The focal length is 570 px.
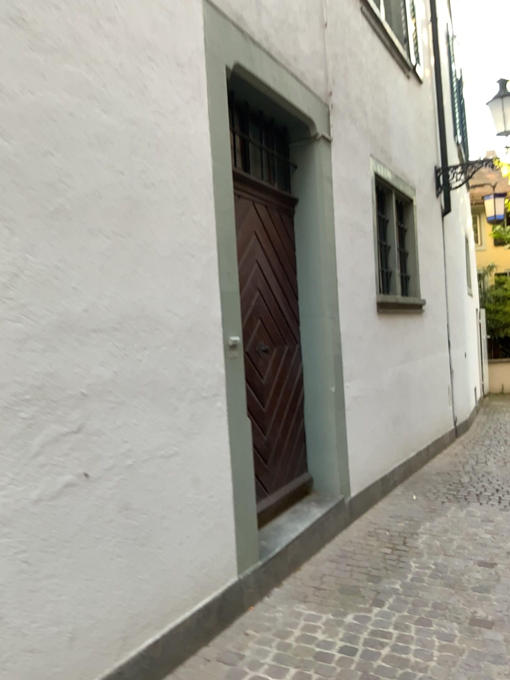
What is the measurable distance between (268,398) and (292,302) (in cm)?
81

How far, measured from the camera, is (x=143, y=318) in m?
2.41

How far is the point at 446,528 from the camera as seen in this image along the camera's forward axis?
4.06m

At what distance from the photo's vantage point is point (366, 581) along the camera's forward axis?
3189 mm

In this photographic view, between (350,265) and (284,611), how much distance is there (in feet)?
9.13

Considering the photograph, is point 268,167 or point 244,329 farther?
point 268,167

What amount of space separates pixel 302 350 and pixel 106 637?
2.65m

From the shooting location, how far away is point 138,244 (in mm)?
2393

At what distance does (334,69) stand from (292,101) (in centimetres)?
104

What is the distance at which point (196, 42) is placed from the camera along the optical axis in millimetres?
2812

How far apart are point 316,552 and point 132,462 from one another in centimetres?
180

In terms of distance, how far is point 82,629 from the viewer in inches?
79.3

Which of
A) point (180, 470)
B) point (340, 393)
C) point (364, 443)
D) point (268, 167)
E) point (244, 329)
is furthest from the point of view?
point (364, 443)

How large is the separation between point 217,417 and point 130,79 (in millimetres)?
1601

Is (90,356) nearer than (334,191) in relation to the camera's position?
Yes

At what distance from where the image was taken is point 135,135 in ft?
7.87

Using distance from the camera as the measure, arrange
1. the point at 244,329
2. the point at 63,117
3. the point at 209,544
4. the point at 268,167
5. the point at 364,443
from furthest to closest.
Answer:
the point at 364,443
the point at 268,167
the point at 244,329
the point at 209,544
the point at 63,117

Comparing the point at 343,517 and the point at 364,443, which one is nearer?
the point at 343,517

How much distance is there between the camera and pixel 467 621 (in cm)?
274

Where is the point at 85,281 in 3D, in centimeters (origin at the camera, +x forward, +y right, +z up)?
(211, -62, 19)

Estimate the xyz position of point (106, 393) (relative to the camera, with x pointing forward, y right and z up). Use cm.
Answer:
(219, -57, -23)

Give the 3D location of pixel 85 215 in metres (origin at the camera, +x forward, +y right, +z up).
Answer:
(2.12, -0.63, 0.44)

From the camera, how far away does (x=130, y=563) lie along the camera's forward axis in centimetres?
225
